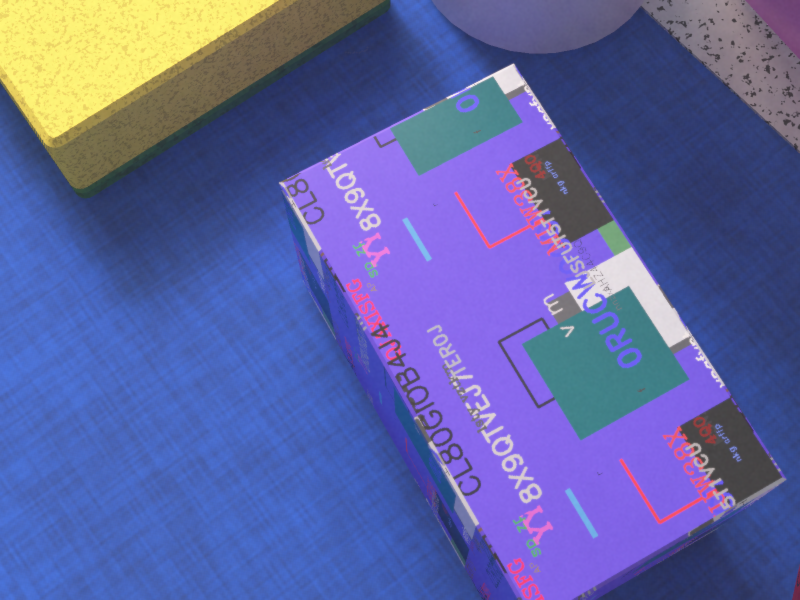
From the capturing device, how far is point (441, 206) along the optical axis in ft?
1.00

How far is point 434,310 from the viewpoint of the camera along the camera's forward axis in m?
0.30

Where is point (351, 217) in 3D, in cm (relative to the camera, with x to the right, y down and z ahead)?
(-1.1, -1.9, 30.4)

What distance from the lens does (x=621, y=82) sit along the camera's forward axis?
395 millimetres

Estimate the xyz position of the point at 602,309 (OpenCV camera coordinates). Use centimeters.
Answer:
(4.5, 0.2, 29.7)

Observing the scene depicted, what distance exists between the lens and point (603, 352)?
0.29 metres

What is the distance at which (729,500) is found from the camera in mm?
283

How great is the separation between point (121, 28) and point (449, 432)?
152mm

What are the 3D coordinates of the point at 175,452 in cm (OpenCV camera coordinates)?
(-6.1, 4.2, 36.1)

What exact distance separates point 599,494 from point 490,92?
98 millimetres

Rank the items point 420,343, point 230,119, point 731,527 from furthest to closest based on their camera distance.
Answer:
point 230,119 > point 731,527 > point 420,343

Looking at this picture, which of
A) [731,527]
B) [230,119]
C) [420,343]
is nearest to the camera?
[420,343]

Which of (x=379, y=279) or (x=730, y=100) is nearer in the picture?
(x=379, y=279)

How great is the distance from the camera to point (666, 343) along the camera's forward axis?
294 millimetres

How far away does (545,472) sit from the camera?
0.28m

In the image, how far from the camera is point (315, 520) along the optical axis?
0.35m

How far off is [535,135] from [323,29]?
0.10 meters

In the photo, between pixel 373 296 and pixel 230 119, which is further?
pixel 230 119

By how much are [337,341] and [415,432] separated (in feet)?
0.24

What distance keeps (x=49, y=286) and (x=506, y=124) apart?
0.479 feet

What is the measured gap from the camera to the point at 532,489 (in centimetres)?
28.4

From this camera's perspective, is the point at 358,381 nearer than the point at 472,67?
Yes

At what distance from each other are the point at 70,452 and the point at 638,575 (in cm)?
15.7
